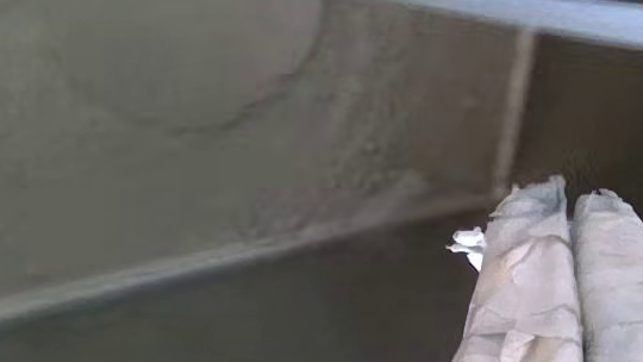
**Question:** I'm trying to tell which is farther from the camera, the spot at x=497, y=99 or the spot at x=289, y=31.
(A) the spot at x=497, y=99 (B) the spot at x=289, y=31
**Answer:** (A)

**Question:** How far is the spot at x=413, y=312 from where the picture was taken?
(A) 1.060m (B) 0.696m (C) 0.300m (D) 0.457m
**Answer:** (D)

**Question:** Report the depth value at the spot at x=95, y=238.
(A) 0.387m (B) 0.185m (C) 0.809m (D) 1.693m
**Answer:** (A)

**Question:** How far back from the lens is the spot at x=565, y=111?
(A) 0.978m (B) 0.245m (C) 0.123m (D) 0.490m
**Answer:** (D)

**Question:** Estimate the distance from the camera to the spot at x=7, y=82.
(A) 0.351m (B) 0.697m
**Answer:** (A)

